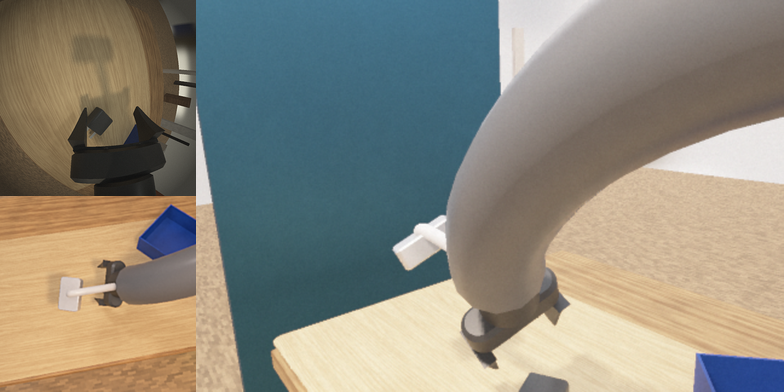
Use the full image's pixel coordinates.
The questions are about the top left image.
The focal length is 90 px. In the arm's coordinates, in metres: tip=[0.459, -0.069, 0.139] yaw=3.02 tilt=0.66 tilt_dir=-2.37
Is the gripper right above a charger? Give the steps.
Charger: at (98, 122)
Where the gripper would land if lowered vertically: (94, 102)
Offset right in the image ≈ -0.004 m
Offset up in the image ≈ -0.032 m
Image right, in the arm's axes = (cos(yaw), sin(yaw)) = (cos(3.02), sin(3.02)) = (-0.993, 0.121)
Image up, in the arm's axes = (-sin(yaw), cos(yaw)) = (-0.121, -0.993)
Move = offset right · image right + offset up · image up = -0.004 · (-0.993, 0.121) + (-0.032) · (-0.121, -0.993) = (0.008, 0.031) m
Goal = tip + move = (0.459, -0.069) + (0.008, 0.031) = (0.467, -0.038) m
Length of the move = √(0.008² + 0.031²) = 0.032 m
Lined up (within 0.02 m)? 0.032 ≥ 0.02, so no
